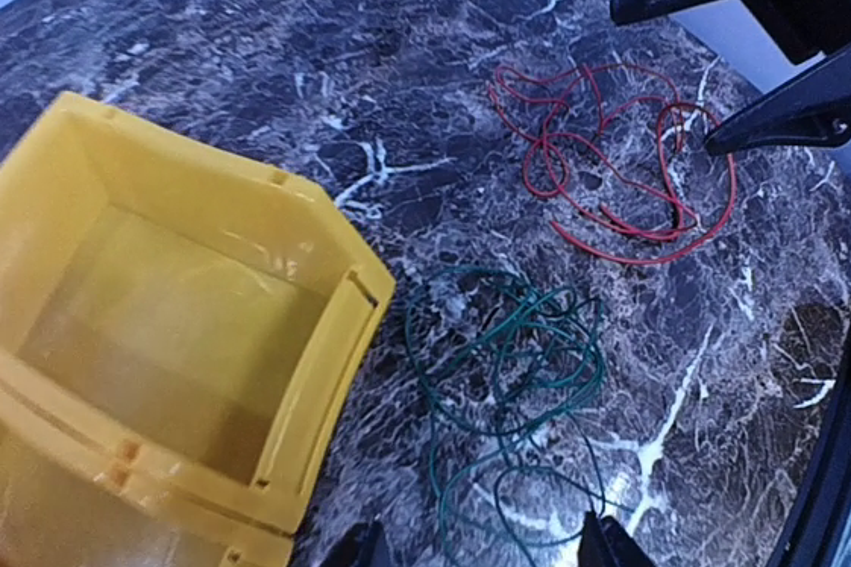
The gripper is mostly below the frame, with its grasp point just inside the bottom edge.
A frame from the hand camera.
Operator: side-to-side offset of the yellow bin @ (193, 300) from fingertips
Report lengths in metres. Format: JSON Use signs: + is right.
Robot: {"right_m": -0.140}
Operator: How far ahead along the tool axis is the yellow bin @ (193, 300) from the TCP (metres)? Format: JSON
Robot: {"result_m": 0.140}
